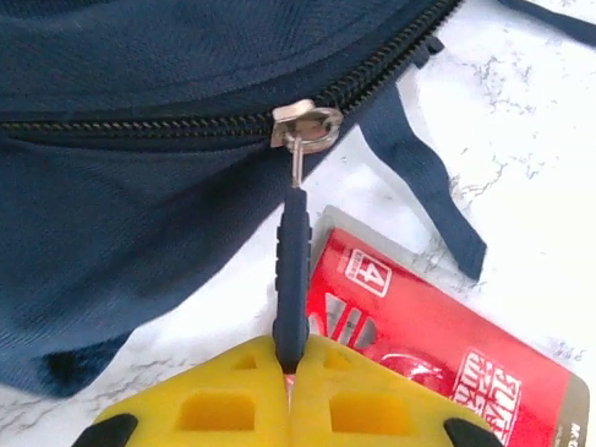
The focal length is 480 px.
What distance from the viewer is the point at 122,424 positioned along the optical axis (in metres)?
0.062

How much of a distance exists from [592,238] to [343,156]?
181 millimetres

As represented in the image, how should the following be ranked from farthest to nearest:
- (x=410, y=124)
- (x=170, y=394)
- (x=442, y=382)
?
(x=410, y=124) > (x=442, y=382) > (x=170, y=394)

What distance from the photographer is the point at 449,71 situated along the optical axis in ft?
1.036

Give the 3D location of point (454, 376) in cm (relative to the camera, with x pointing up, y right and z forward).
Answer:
(-7.2, 7.3, 22.7)

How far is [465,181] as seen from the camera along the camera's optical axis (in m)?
0.285

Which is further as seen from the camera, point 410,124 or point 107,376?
point 410,124

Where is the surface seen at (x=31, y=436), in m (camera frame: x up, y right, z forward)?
(-0.073, -0.092, 0.162)

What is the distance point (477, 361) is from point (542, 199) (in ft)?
0.426

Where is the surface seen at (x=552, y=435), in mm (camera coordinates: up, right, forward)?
(-102, 123, 234)

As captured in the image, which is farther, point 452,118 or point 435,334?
point 452,118

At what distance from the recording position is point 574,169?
1.084ft

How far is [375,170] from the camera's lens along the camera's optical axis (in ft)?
0.860

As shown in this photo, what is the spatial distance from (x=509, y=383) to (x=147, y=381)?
0.558ft

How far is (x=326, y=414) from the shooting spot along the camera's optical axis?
0.067 metres

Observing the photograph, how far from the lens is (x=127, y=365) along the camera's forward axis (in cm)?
18.1

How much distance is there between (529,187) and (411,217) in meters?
0.098

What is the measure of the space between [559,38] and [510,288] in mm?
236

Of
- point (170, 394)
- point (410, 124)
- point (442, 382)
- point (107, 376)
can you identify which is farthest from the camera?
point (410, 124)

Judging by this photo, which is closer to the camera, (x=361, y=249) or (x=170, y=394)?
(x=170, y=394)

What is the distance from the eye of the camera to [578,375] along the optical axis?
266 mm

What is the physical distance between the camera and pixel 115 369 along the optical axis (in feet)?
0.588

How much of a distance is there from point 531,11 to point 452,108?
0.492 feet
